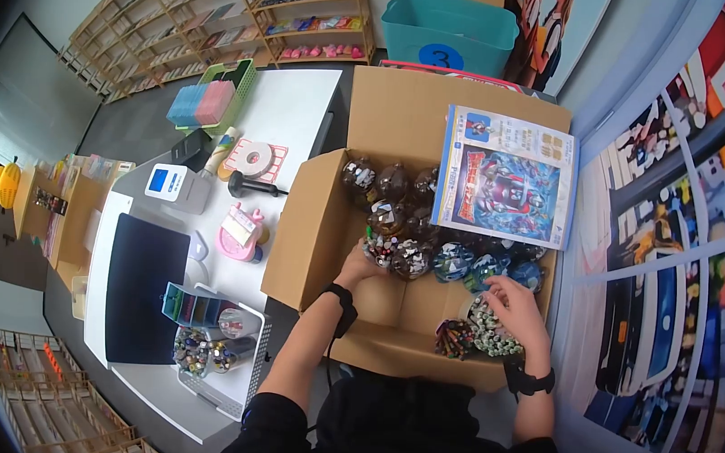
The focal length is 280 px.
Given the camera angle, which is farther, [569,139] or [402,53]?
[402,53]

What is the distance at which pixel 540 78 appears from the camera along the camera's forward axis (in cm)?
59.2

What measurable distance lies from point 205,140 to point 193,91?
21.1cm

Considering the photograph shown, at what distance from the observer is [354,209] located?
2.459 ft

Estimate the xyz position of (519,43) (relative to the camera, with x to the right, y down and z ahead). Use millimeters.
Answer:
(566, -678, 731)

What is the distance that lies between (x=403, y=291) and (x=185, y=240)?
0.597 m

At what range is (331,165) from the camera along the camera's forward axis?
24.15 inches

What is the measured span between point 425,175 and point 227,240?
0.543 m

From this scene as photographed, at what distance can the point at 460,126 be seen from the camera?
1.513 ft

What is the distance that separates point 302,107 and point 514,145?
0.686m

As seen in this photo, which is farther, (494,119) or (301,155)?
(301,155)

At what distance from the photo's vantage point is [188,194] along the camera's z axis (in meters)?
0.722

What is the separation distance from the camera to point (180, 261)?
647 millimetres

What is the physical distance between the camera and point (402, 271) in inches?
21.77

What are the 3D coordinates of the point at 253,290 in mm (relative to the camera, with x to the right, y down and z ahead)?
(-302, 176, 713)

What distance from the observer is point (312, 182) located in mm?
637

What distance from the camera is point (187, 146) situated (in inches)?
30.94

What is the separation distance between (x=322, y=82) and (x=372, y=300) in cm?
73.6

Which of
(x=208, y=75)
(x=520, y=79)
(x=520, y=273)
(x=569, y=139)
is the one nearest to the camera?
(x=569, y=139)

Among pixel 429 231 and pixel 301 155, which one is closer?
pixel 429 231

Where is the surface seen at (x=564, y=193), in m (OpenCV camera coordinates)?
(0.383, -0.064, 0.423)

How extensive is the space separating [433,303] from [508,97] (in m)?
0.512

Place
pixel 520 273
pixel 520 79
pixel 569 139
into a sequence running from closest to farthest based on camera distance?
1. pixel 569 139
2. pixel 520 273
3. pixel 520 79
